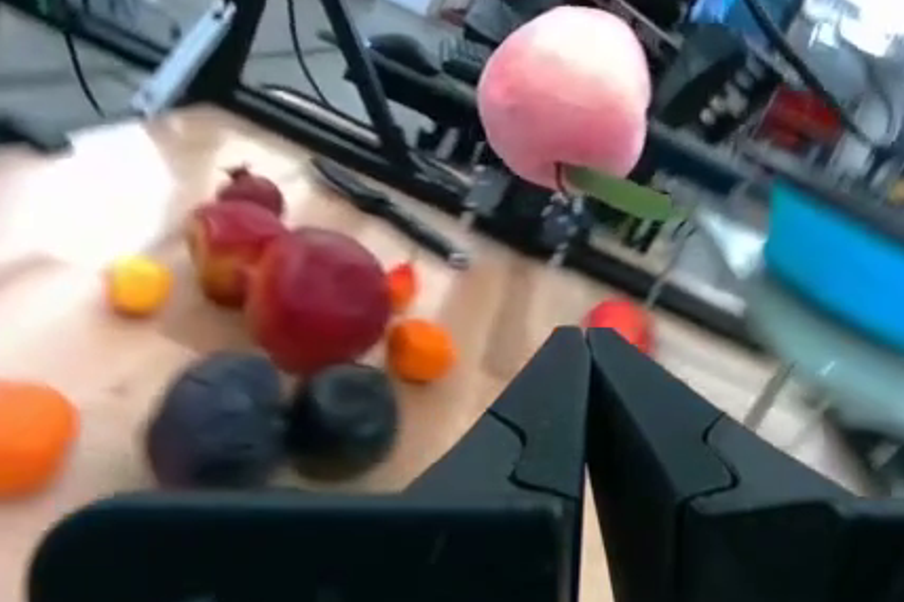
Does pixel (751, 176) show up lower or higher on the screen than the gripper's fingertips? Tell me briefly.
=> In the picture, pixel (751, 176) appears higher than the gripper's fingertips.
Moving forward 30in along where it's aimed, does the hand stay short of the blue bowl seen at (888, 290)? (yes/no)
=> no
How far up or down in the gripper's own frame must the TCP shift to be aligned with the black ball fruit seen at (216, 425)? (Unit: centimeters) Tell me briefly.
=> Go 10.5cm down.
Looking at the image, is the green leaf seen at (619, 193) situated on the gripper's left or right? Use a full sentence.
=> In the photo, the green leaf seen at (619, 193) is found to the right of the gripper.
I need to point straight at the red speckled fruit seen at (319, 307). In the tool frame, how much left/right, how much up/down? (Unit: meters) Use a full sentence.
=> It's 0.119m to the left and 0.106m down in the gripper's frame.
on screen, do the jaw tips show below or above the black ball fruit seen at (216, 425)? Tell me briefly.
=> In the photo, the jaw tips are above the black ball fruit seen at (216, 425).
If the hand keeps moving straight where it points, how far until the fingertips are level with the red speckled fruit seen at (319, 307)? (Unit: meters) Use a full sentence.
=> Moving straight along its axis, the tool tip reaches the level of the red speckled fruit seen at (319, 307) after 0.234m.
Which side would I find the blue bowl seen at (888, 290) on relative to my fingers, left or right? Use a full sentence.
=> Relative to the end effector, the blue bowl seen at (888, 290) falls on the right.
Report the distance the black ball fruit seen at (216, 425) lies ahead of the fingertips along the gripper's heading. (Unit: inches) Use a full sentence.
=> The axial distance from the jaws to the black ball fruit seen at (216, 425) is 5.0in.
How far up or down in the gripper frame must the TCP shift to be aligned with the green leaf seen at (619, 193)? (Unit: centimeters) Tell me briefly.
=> It's 3.0cm down in the gripper's frame.
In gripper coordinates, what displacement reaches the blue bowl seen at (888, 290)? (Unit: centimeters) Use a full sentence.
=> The gripper should go 21.7cm to the right, 12.4cm down and 29.4cm forward.
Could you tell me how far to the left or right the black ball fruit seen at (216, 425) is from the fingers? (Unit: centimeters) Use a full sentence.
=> The lateral offset of the black ball fruit seen at (216, 425) from the gripper fingertips is 12.9cm to the left.
